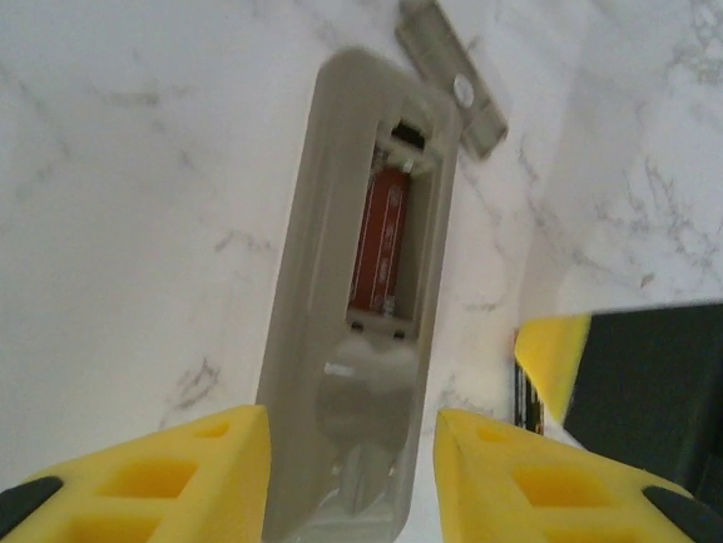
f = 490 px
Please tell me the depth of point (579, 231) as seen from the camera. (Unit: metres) 0.218 metres
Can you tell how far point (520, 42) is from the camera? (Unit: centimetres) 20.3 centimetres
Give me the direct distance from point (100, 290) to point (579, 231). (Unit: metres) 0.190 metres
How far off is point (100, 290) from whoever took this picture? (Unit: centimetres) 10.9 centimetres
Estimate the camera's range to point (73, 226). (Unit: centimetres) 10.7 centimetres
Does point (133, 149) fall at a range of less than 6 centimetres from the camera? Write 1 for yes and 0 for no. 0
